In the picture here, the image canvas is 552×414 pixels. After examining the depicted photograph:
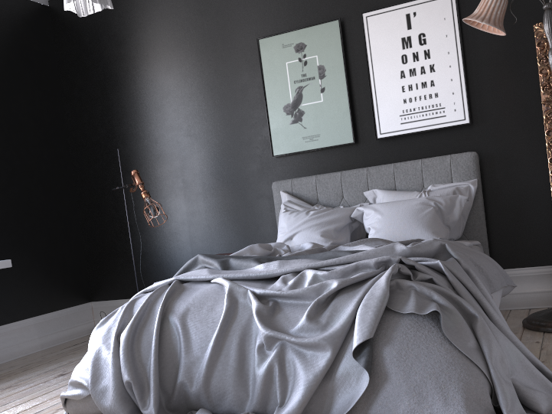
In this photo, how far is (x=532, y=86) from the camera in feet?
17.6

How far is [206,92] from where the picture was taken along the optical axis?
651cm

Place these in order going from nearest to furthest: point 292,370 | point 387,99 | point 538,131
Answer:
point 292,370 → point 538,131 → point 387,99

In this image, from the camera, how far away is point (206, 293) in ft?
12.0

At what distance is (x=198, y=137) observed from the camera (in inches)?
258

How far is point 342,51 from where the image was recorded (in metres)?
5.90

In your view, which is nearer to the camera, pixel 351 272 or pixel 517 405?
pixel 517 405

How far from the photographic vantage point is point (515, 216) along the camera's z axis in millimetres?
5448

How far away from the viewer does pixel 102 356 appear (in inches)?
141

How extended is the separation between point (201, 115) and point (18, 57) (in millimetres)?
1901

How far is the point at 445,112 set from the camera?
5.58 m

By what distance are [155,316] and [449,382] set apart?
5.29ft

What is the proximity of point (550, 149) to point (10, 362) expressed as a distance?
4855 millimetres

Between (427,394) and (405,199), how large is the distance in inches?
109

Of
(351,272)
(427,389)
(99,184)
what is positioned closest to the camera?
(427,389)

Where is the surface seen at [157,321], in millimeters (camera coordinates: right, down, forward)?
(-623, 598, 3523)

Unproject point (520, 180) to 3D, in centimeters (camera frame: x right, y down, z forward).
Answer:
(193, -21, 542)

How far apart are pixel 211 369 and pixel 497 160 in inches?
128

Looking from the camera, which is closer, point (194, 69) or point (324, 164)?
point (324, 164)

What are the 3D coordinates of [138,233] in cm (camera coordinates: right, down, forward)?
(-140, 27, 689)

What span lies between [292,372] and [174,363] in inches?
26.3

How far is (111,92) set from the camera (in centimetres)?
694

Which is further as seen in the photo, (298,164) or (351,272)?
(298,164)
